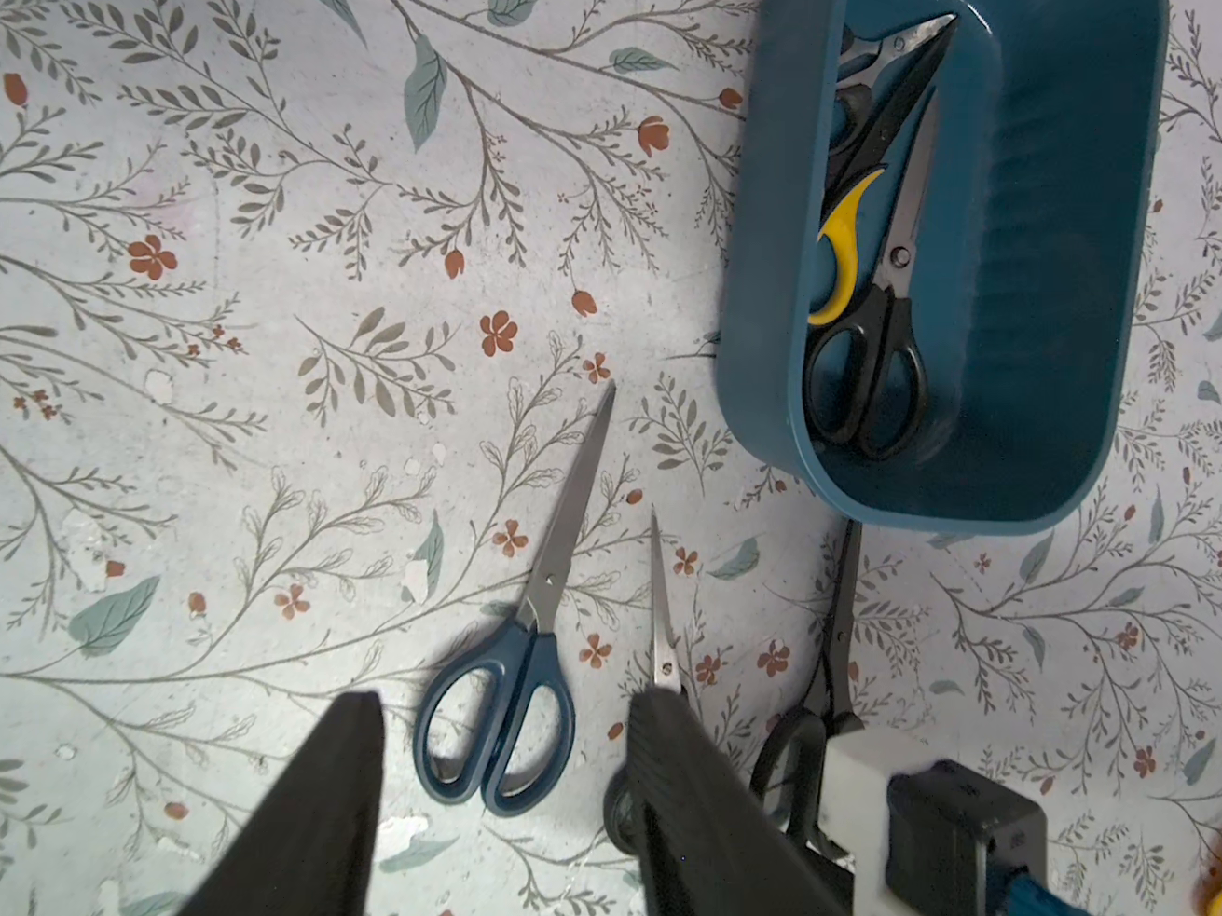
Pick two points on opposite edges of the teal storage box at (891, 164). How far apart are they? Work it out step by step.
Actual size ≈ 17.0 cm
Opposite edges: (741, 145), (1149, 197)
Size in pixels = √((1149 - 741)² + (197 - 145)²) = 411 px
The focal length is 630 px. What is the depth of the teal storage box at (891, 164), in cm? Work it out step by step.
Distance from the camera = focal length · actual size / size in pixels = 630 · 17.0 / 411 = 26.1 cm
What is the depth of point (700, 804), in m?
0.07
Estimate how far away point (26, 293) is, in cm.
20.1
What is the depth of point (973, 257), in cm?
30.2
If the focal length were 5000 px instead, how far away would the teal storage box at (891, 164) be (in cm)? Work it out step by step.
Distance from the camera = focal length · actual size / size in pixels = 5000 · 17.0 / 411 = 206.8 cm
